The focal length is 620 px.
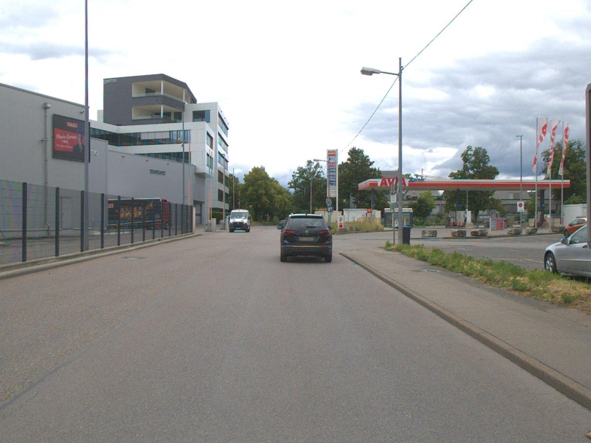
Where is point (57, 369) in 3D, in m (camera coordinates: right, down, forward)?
(-2.43, 1.44, 6.33)

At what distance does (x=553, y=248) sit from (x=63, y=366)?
12950 millimetres

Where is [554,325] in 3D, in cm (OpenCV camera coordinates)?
(353, 136, 842)

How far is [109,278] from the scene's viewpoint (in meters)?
15.2

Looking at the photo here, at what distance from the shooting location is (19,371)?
6259 millimetres

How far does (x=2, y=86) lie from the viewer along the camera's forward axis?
39.6 meters

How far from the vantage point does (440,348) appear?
7448mm

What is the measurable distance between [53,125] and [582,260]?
39043mm

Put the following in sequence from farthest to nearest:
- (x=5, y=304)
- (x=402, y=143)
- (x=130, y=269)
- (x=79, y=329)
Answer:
(x=402, y=143), (x=130, y=269), (x=5, y=304), (x=79, y=329)

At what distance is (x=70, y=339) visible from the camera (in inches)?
307

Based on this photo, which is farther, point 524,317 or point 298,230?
point 298,230

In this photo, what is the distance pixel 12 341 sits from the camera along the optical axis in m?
7.61

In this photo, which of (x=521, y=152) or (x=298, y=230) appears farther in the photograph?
(x=521, y=152)

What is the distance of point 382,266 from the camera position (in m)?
18.6

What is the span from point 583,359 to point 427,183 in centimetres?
6690

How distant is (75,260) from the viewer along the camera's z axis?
66.6 ft

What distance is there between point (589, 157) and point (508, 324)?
12.5ft

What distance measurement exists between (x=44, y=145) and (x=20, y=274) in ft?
99.9

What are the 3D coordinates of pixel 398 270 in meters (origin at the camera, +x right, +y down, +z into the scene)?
(2.88, 1.32, 17.22)

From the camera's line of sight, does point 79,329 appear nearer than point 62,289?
Yes

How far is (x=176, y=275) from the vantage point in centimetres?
1622

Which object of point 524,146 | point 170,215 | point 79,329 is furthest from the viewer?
point 524,146

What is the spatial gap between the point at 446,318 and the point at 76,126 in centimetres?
4196
